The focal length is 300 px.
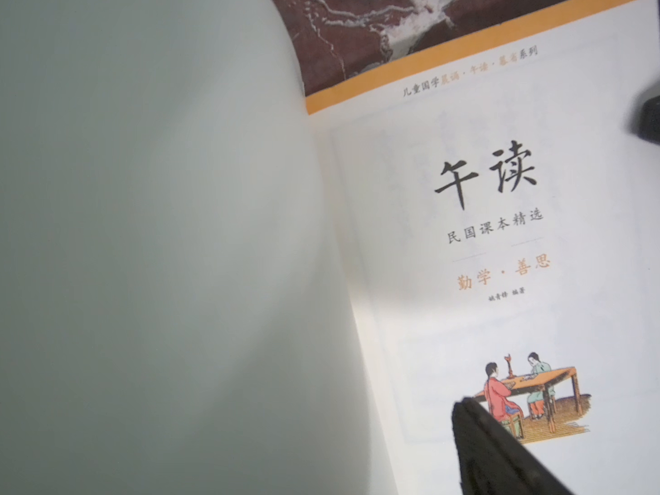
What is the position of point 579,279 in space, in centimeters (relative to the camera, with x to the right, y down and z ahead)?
(13.0, 1.6, 16.0)

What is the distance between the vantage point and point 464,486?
0.089 m

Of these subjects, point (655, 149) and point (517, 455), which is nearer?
point (517, 455)

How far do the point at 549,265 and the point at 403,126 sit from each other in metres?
0.102

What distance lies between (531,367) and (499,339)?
23mm

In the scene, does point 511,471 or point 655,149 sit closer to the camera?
point 511,471

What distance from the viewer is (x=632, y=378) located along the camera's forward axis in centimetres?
16.6

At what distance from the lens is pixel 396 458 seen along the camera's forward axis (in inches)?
6.71

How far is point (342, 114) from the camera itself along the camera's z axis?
0.152 m

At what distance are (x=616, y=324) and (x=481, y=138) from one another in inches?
4.62

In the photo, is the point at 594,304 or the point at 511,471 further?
the point at 594,304

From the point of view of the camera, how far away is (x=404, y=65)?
0.492 feet

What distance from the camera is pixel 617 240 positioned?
158 mm

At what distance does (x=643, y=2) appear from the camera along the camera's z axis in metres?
0.146

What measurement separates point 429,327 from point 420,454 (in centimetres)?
6.7

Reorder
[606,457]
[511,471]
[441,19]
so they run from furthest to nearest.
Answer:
1. [606,457]
2. [441,19]
3. [511,471]

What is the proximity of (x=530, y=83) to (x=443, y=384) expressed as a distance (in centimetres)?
15.1

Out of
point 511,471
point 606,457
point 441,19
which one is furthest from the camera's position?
point 606,457

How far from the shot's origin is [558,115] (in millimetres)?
151

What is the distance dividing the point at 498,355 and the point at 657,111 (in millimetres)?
121

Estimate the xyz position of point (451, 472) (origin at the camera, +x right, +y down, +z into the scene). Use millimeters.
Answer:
(66, 115, 171)

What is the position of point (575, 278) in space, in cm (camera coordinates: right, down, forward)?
(12.8, 1.5, 16.0)

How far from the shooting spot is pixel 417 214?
0.513ft
